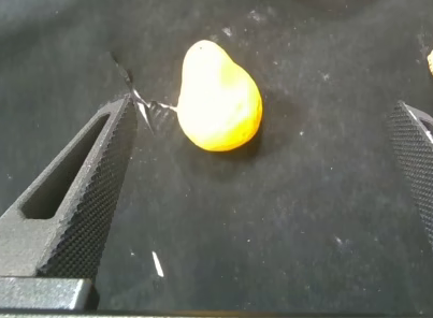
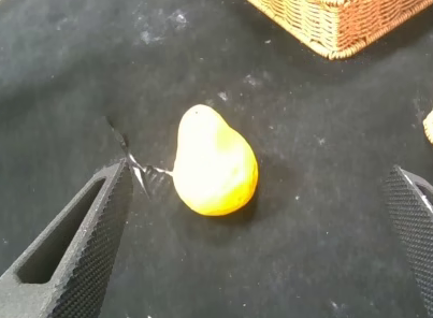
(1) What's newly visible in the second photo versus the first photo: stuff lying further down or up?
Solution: up
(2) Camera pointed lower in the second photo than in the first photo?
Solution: no
